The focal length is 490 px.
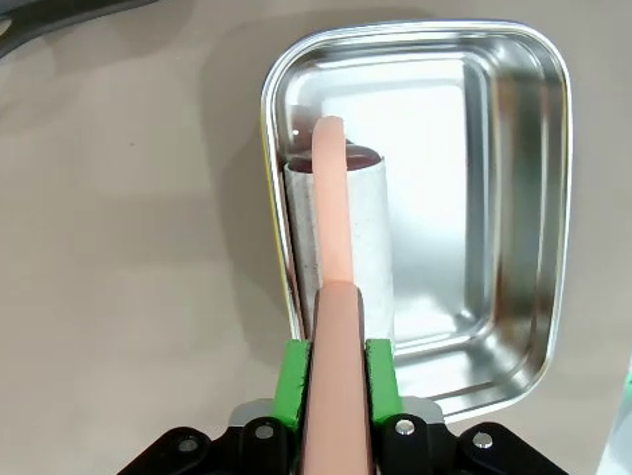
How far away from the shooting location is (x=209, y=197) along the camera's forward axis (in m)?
0.238

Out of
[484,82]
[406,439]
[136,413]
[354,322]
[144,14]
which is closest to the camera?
[406,439]

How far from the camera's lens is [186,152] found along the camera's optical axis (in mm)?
229

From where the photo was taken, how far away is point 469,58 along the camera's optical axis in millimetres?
221

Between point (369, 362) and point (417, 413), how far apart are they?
2.4 centimetres

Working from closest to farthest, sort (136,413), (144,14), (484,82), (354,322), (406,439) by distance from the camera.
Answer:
1. (406,439)
2. (354,322)
3. (144,14)
4. (484,82)
5. (136,413)

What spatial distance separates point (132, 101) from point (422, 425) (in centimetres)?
19.4

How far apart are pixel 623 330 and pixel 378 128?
23.5cm

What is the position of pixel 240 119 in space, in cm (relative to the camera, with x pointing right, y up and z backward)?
(-3.6, 5.6, -22.6)

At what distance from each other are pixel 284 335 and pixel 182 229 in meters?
0.082

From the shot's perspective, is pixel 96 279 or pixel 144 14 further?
pixel 96 279

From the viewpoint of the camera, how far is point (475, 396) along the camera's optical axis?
0.777 ft

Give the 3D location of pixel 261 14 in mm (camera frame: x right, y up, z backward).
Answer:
(-26, 104, -211)

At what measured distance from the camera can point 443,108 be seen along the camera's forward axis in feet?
0.763

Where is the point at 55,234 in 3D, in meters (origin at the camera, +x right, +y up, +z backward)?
(-0.138, 0.001, -0.234)

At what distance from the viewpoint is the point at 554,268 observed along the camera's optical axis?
0.689 feet

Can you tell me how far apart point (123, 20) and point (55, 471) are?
0.297 metres

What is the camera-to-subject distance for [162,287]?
0.822ft

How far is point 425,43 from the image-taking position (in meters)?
0.208

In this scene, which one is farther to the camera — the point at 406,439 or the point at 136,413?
the point at 136,413

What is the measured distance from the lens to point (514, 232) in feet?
0.795

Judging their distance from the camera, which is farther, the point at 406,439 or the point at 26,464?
the point at 26,464

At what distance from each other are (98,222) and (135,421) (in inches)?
5.11
